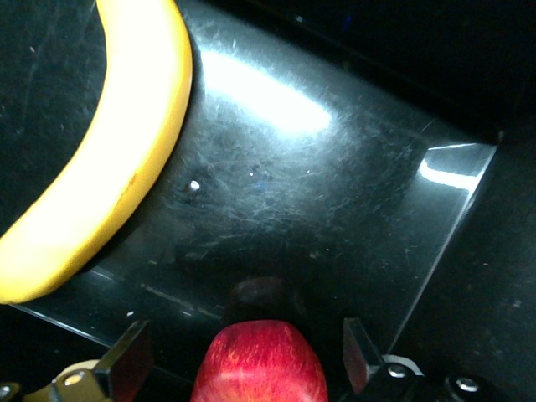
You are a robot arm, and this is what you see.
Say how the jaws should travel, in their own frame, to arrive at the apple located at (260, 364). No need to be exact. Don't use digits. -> right: one centimetre, then down: one centimetre, then back: two centimetres
